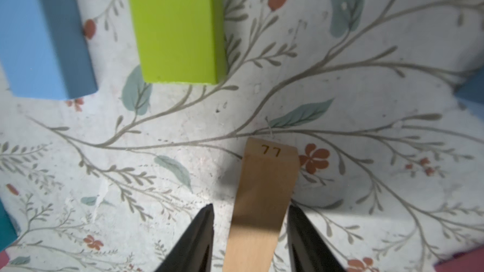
Seen from the wrist camera, should the robot steer its gripper right or left to approach the blue block at (x=44, y=53)?
A) right B) left
B)
If the blue block at (x=44, y=53) were slid sideways to the nearer side edge of the photo, which edge would it reach, left or right?
A) left B) right
A)
